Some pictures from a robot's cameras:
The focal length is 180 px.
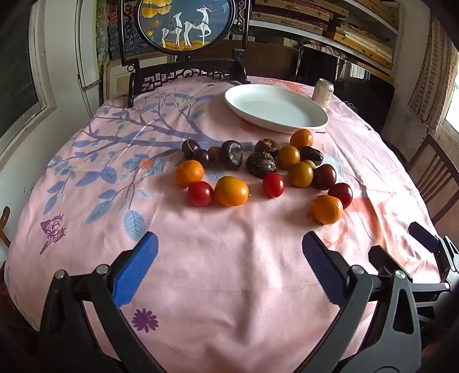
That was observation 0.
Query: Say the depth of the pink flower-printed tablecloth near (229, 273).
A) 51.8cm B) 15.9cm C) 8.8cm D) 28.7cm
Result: B) 15.9cm
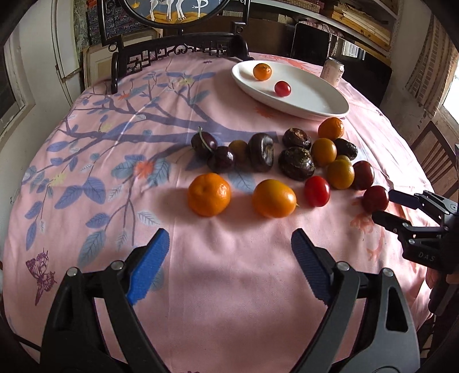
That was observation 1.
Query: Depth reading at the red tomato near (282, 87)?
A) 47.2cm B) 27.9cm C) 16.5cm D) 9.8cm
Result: B) 27.9cm
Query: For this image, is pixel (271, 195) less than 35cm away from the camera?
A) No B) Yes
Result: B) Yes
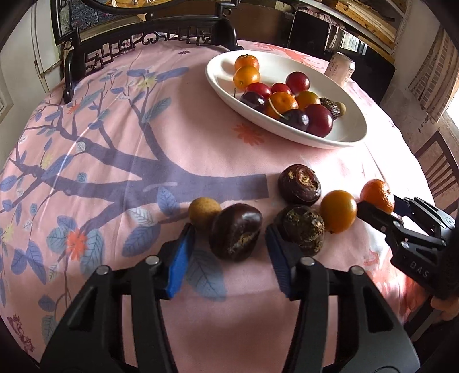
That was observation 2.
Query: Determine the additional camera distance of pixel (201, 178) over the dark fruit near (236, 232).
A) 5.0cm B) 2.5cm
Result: A) 5.0cm
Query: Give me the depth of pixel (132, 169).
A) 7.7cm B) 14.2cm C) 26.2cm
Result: B) 14.2cm
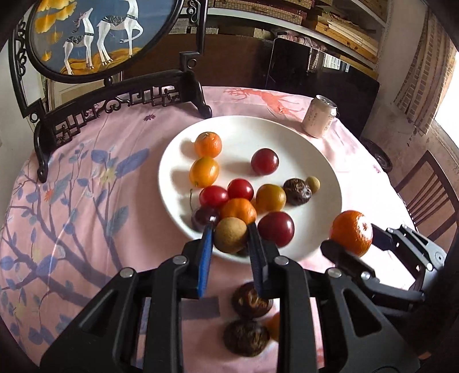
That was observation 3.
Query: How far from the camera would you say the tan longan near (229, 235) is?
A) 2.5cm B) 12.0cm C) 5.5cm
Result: B) 12.0cm
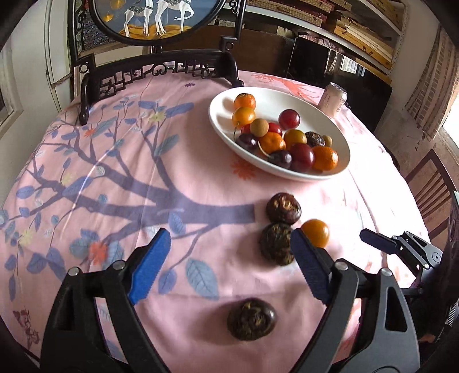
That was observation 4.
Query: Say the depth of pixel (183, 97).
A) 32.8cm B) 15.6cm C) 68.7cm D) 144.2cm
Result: A) 32.8cm
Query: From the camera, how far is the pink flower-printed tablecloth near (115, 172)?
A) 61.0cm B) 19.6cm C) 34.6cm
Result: B) 19.6cm
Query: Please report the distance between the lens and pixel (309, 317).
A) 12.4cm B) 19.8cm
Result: A) 12.4cm
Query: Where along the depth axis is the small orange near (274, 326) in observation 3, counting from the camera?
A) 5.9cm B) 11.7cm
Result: B) 11.7cm
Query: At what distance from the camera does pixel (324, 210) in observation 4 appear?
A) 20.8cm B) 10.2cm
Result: A) 20.8cm
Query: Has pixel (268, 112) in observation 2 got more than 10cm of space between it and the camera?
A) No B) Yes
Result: B) Yes
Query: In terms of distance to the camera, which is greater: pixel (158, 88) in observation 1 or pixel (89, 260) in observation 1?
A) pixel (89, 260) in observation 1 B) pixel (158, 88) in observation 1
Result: B) pixel (158, 88) in observation 1
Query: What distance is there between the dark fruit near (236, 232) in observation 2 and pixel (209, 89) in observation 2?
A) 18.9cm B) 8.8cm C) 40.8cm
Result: A) 18.9cm
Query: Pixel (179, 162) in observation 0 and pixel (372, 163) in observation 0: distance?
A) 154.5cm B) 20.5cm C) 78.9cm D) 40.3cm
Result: D) 40.3cm
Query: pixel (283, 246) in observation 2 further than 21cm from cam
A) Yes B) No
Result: B) No
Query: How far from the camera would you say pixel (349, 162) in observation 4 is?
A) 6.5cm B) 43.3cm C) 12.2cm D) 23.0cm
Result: D) 23.0cm
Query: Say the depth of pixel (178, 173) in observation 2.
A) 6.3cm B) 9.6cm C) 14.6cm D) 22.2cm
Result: C) 14.6cm
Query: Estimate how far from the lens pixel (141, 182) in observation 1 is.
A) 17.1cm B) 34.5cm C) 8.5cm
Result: A) 17.1cm
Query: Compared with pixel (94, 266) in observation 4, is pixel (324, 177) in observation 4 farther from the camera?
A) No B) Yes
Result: B) Yes
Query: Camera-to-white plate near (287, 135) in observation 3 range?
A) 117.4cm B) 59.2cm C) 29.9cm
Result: C) 29.9cm
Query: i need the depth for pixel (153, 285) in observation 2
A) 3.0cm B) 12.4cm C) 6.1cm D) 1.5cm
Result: C) 6.1cm
